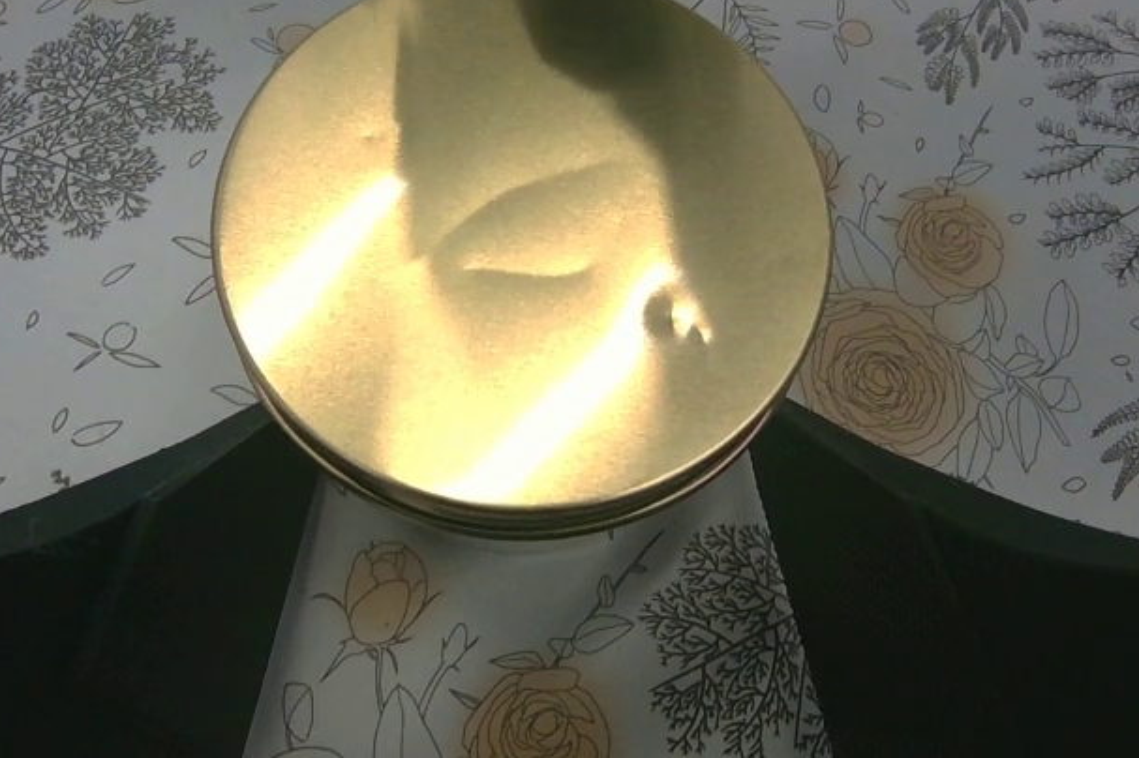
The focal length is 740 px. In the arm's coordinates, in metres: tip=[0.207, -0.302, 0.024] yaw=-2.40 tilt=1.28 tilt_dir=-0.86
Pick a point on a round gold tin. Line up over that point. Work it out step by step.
Round gold tin: pixel (522, 218)
Spot straight below the gripper: (532, 403)
Error right in the picture: about -0.006 m
Error up in the picture: about 0.005 m
Picture right, in the arm's axes = (cos(yaw), sin(yaw)) = (cos(-2.40), sin(-2.40)) = (-0.737, -0.675)
Picture up, in the arm's axes = (-sin(yaw), cos(yaw)) = (0.675, -0.737)
Move = error right * picture right + error up * picture up = -0.006 * (-0.737, -0.675) + 0.005 * (0.675, -0.737) = (0.008, 0.000) m
Target = tip + move = (0.207, -0.302) + (0.008, 0.000) = (0.215, -0.302) m
Distance to move = sqrt(0.008^2 + 0.000^2) = 0.008 m
Lined up to begin with (within 0.02 m)? 0.008 < 0.02, so yes
